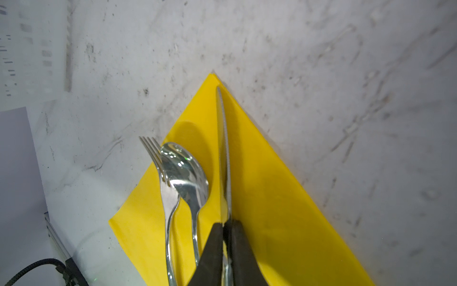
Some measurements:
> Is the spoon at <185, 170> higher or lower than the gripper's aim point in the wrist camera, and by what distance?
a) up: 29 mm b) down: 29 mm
a) up: 29 mm
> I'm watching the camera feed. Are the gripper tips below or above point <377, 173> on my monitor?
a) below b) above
a) below
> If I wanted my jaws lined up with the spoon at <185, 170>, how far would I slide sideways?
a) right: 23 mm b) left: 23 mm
b) left: 23 mm
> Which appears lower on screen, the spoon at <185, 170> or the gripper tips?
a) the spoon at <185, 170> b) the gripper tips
b) the gripper tips
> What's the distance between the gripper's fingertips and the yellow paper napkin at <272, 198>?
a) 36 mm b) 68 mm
a) 36 mm
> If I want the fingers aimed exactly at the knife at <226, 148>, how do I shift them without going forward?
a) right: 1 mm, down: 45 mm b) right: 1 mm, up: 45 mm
b) right: 1 mm, up: 45 mm
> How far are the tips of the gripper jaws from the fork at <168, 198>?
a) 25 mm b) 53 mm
b) 53 mm
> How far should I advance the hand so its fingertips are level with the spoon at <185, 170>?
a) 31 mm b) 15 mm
b) 15 mm
